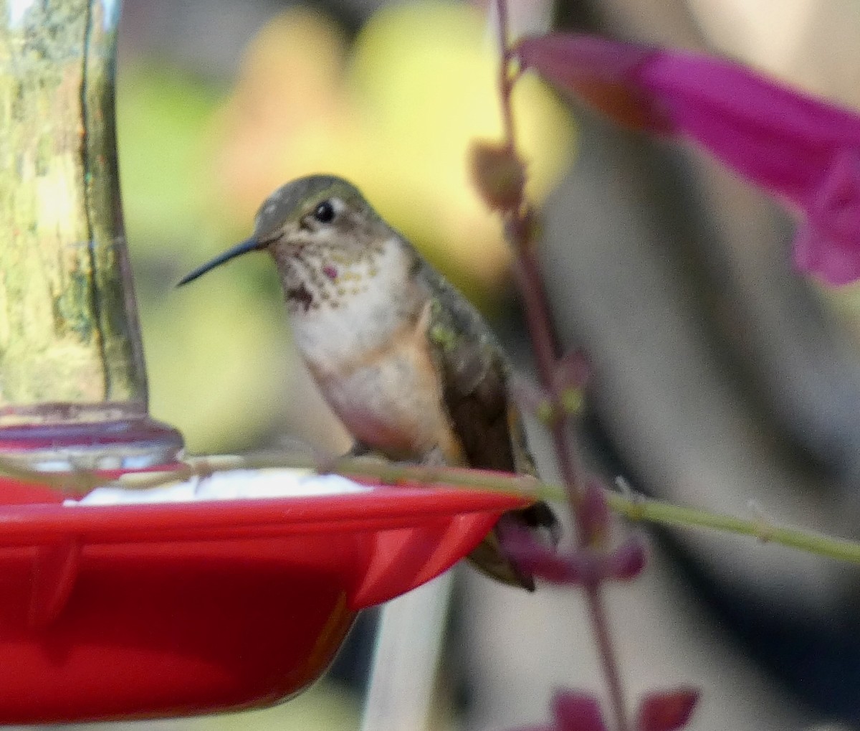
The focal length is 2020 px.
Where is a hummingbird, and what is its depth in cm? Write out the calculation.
Position in the image: (394, 347)
Opposite edges: (276, 192), (532, 588)
Span in pixels = √((532 - 276)² + (588 - 192)²) = 472 px
Real span ≈ 7.3 cm
Depth = focal length · real span / span in pixels = 2020 · 7.3 / 472 = 31.2 cm
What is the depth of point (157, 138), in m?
0.351
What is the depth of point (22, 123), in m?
0.262
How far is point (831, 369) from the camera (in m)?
0.362
